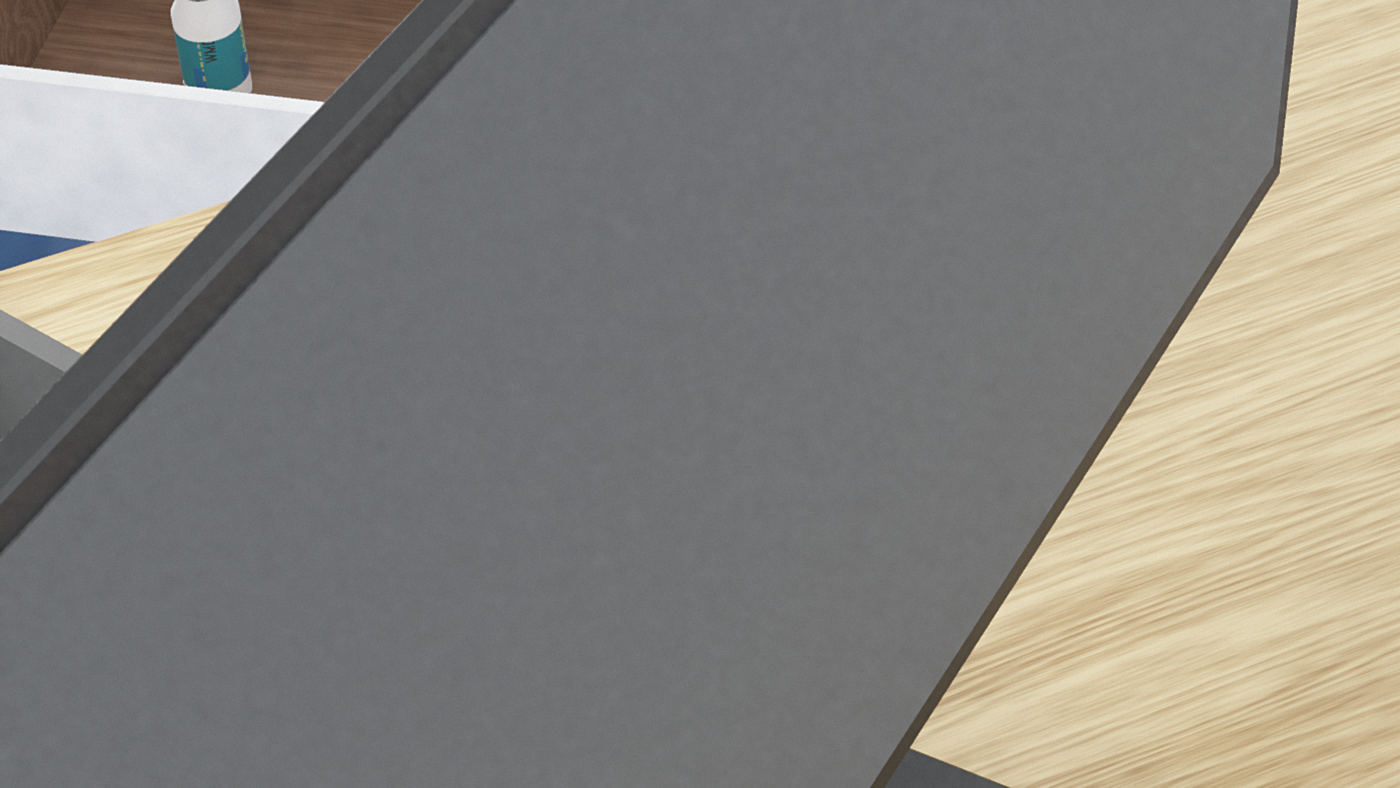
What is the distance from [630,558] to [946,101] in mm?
150

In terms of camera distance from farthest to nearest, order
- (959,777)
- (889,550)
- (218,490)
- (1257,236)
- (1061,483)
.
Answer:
1. (1257,236)
2. (959,777)
3. (1061,483)
4. (889,550)
5. (218,490)

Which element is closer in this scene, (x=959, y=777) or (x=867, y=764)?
(x=867, y=764)

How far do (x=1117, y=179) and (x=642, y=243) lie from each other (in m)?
0.303

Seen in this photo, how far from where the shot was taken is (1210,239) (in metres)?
1.041

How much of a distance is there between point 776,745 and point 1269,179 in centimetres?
34.3

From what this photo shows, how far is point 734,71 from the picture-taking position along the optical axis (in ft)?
2.198

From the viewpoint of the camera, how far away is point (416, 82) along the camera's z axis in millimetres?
555

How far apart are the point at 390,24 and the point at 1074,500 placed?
52.99 inches

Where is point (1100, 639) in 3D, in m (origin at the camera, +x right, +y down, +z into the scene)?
(0.130, 0.079, 1.097)

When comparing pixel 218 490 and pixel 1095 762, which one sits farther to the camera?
pixel 1095 762

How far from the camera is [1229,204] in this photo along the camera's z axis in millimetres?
1048

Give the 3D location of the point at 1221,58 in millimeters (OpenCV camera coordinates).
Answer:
(152, -98, 986)

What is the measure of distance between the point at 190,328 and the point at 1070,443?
1.622 feet

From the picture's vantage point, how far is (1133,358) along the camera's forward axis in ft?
3.301

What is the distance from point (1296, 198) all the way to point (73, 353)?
1.612 ft

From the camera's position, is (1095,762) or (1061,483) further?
(1095,762)

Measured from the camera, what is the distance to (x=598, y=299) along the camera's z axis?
2.122 ft

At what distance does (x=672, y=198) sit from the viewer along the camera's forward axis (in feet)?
2.174

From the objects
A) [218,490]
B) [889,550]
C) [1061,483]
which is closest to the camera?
[218,490]

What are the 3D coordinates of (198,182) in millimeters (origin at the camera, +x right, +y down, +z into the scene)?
(-325, -137, 2196)

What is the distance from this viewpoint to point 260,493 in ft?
1.810

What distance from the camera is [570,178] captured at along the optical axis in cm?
61.8
